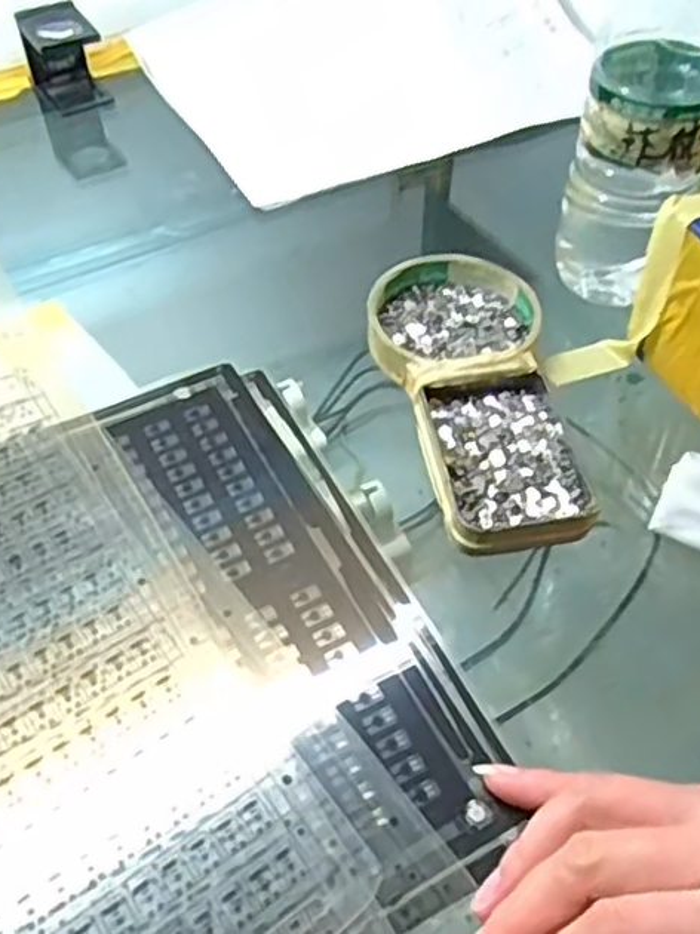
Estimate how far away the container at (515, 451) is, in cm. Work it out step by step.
Edge pixels: (474, 371), (533, 548)
Actual span ≈ 8.1 cm
Span in the image = √((533 - 474)² + (548 - 371)²) = 187 px
Focal length ≈ 880 px
Distance = focal length · actual span / span in the image = 880 · 8.1 / 187 = 38.1 cm
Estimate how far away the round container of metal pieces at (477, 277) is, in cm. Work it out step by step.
Edge pixels: (367, 323), (542, 323)
Actual span ≈ 8.6 cm
Span in the image = 542 - 367 = 175 px
Distance = focal length · actual span / span in the image = 880 · 8.6 / 175 = 43.2 cm
